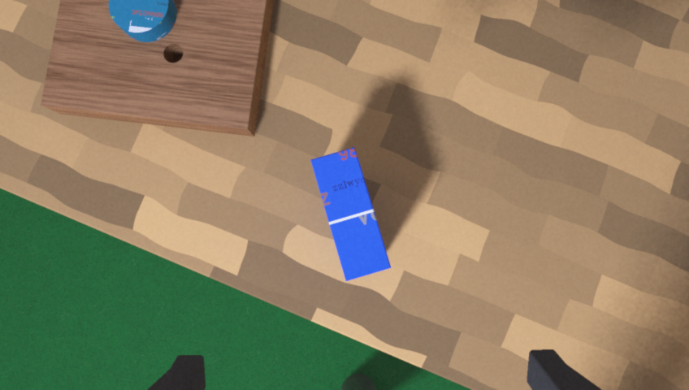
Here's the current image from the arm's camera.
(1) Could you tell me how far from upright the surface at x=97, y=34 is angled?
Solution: Approximately 90°
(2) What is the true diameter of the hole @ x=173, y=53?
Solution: Approximately 1.8 cm
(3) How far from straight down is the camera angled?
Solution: Approximately 6°
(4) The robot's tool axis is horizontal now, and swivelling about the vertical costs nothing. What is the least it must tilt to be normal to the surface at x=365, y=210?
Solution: Approximately 90°
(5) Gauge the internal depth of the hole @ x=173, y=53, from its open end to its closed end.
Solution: Approximately 2.6 cm
